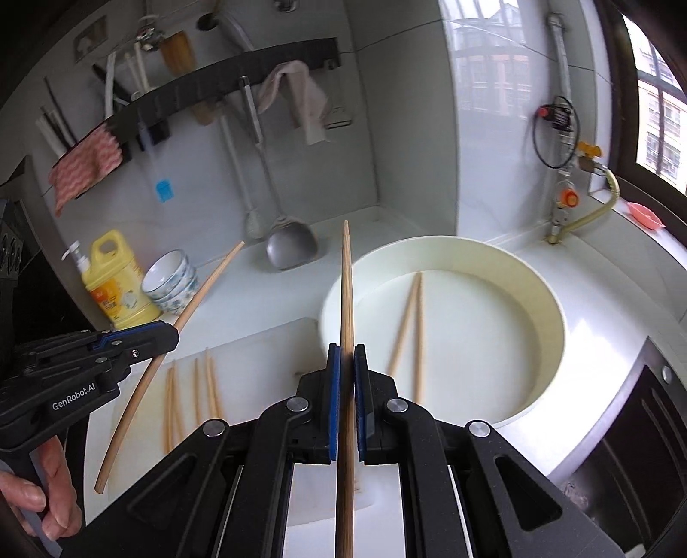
Query: camera to the round cream basin located at x=554, y=326 distance pls
I need it in cm.
Result: 23.5 cm.
Query: What distance is there between the surface at x=497, y=156 and the surface at x=384, y=476? I need it in cm.
Result: 44.3 cm.
Query: How much distance separates the camera from the surface at x=529, y=280? I need it in cm.
Result: 29.3 cm.
Query: What is the distance between the camera and the surface at x=549, y=406? I need it in cm.
Result: 21.9 cm.
Query: Which is closer: the surface at x=437, y=390, the surface at x=307, y=457?
Result: The surface at x=307, y=457.
Query: Is the surface at x=384, y=476 less than 10 cm from the camera?
Result: No.
